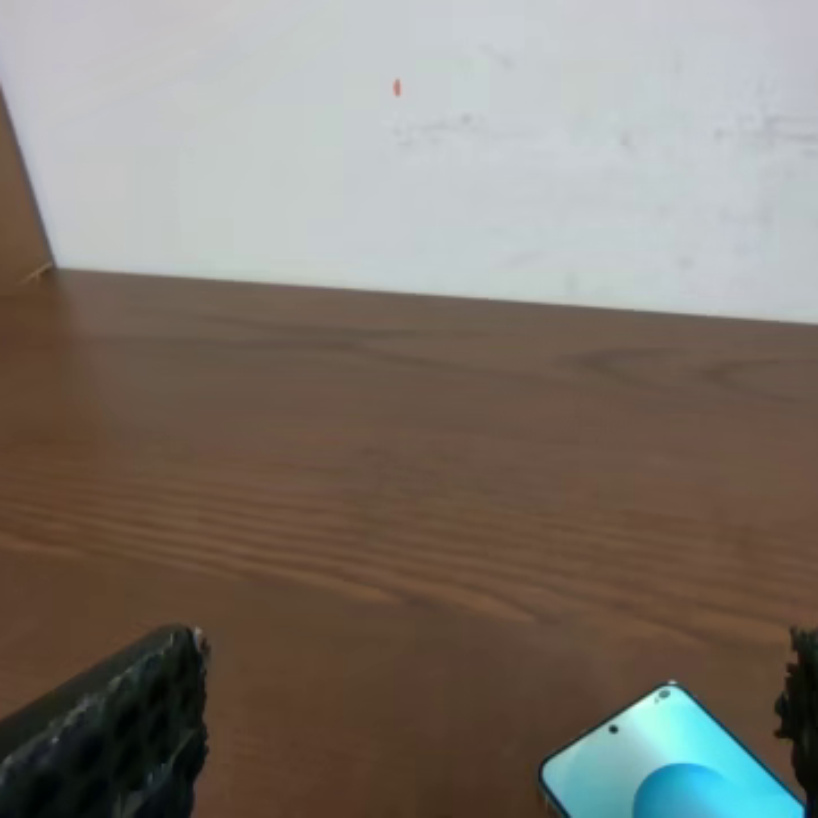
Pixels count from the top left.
**Is the phone right of the gripper or left of it?
[1] left
[2] right**
2

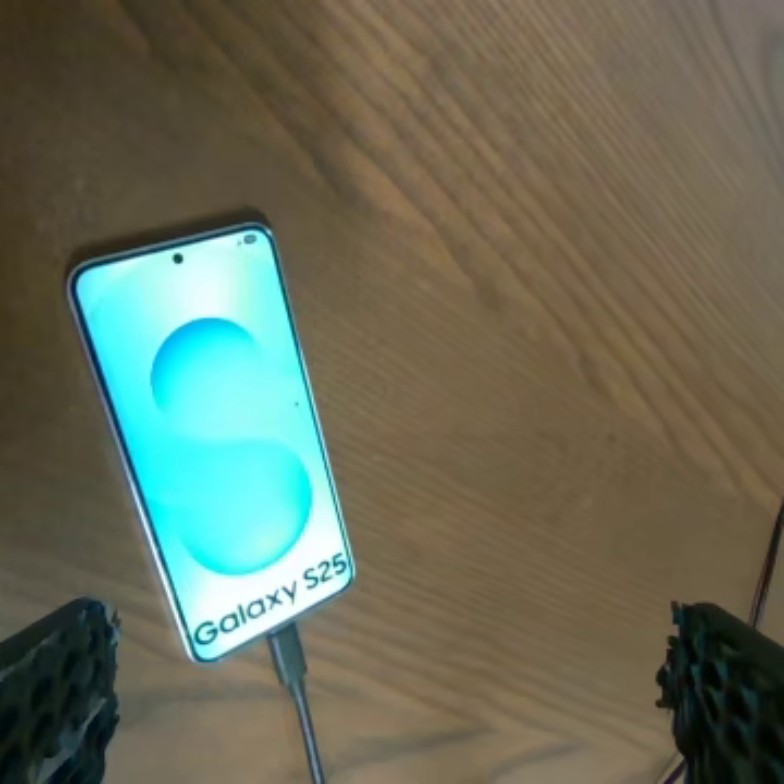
**Is the phone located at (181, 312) right of the gripper or left of it?
[1] right
[2] left**
2

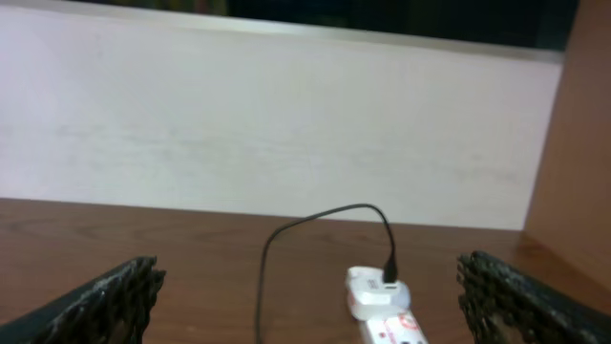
**Is the long thin black charger right of the gripper or left of it?
[1] right
[2] left**
1

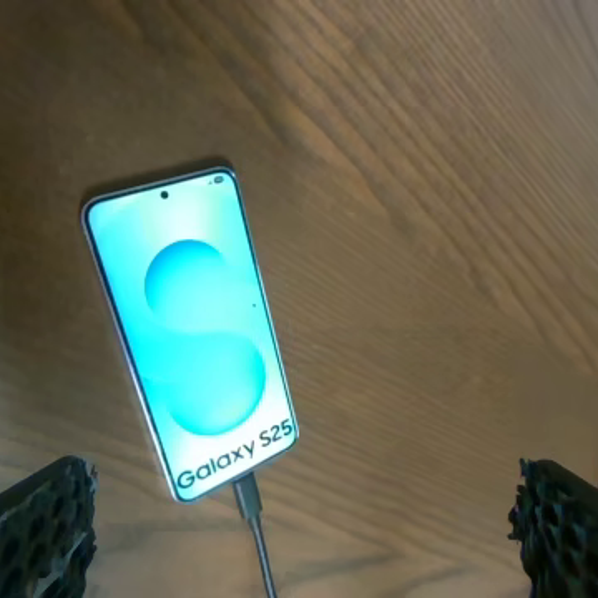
**Is the phone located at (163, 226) right of the gripper or left of it?
[1] right
[2] left**
2

